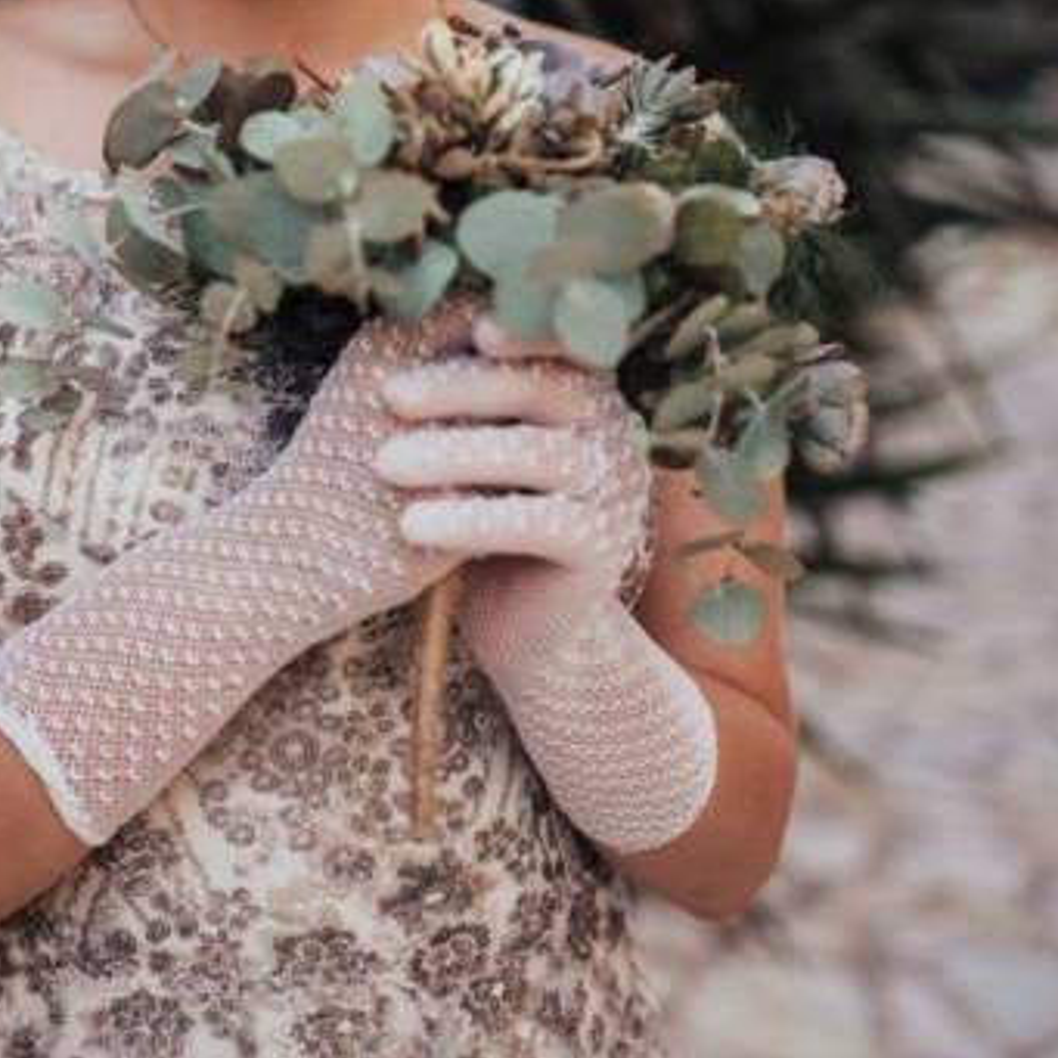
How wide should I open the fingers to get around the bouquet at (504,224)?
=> 28.4 centimeters.
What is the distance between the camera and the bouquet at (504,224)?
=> 133.9 centimeters.
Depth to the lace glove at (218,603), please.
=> 142.7 centimeters.
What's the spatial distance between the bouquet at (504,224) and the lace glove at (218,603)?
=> 19.1 centimeters.
